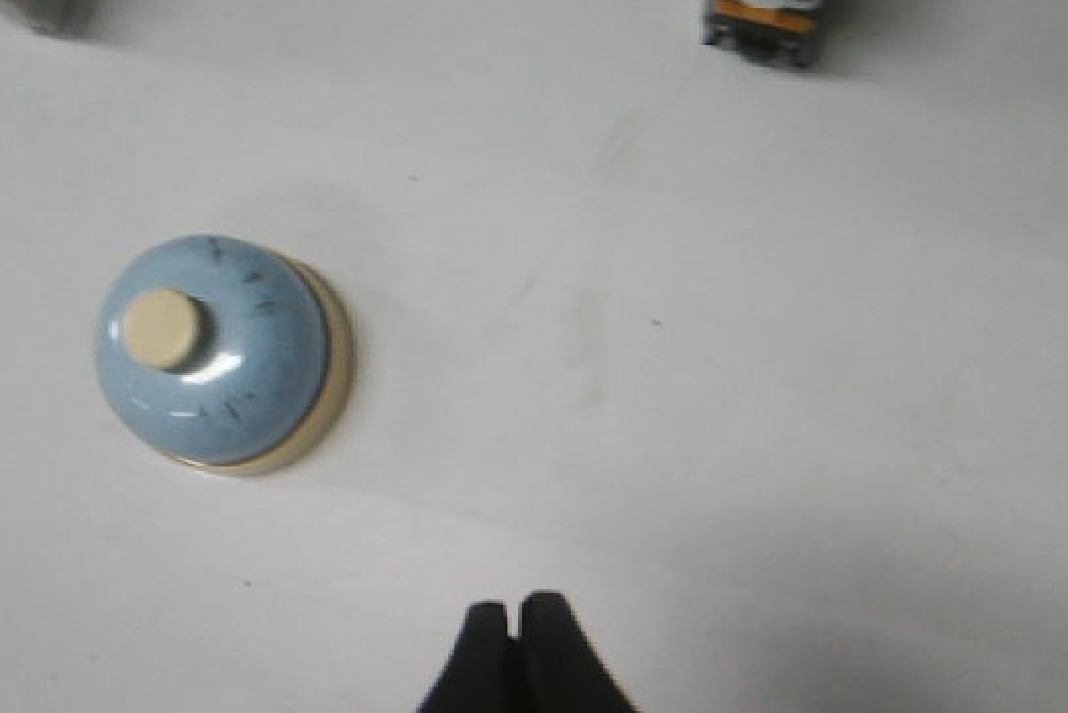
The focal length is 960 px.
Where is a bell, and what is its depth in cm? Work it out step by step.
Location: (213, 348)
Opposite edges: (100, 308), (346, 402)
Apparent size = √((346 - 100)² + (402 - 308)²) = 263 px
Physical size ≈ 6.6 cm
Depth = focal length · physical size / apparent size = 960 · 6.6 / 263 = 24.1 cm
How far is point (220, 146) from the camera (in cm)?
28.5
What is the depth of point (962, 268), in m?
0.252
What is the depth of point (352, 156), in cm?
27.9
